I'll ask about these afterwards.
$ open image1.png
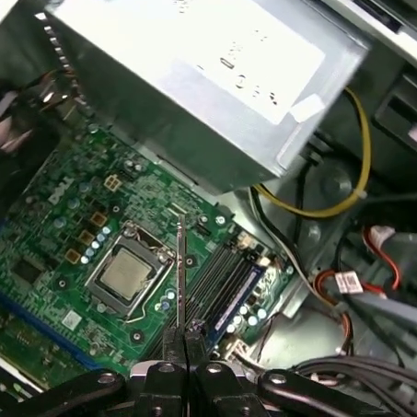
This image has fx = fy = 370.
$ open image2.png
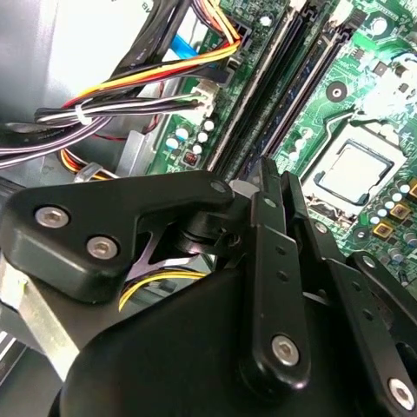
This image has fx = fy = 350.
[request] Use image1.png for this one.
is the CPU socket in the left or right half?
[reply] left
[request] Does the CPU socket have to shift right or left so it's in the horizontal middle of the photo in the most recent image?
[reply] left
